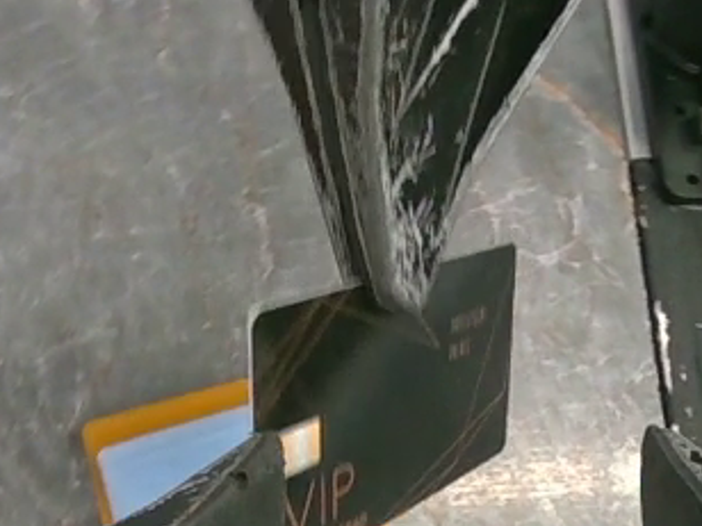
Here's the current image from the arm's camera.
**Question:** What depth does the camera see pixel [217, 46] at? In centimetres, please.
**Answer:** 45.6 centimetres

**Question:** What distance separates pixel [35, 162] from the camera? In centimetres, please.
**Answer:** 42.4 centimetres

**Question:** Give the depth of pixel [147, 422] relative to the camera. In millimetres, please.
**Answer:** 372 millimetres

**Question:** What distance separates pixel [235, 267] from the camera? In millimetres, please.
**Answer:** 407 millimetres

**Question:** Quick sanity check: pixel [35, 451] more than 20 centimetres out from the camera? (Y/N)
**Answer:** Y

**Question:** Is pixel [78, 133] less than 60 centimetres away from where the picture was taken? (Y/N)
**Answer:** Y

